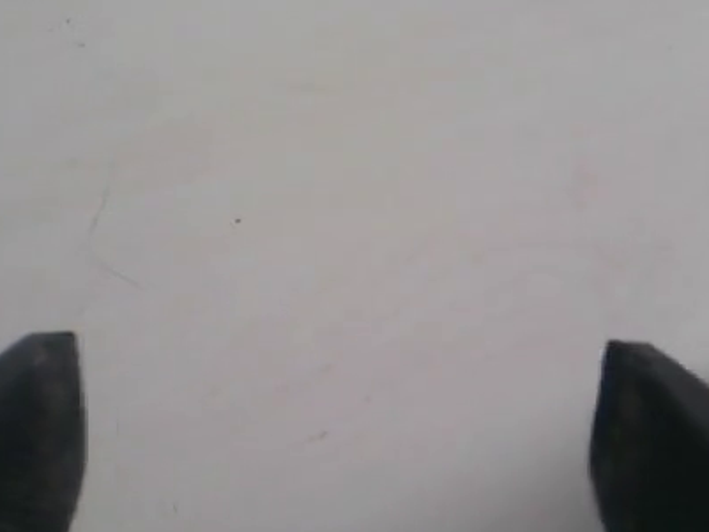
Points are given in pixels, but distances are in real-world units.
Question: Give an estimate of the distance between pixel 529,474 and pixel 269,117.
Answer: roughly 5.0 inches

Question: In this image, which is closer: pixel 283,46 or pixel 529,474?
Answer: pixel 529,474

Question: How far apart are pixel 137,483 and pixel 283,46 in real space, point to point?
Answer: roughly 5.6 inches

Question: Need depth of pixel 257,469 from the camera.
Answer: roughly 8.6 inches

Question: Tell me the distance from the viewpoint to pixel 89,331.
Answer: roughly 9.2 inches

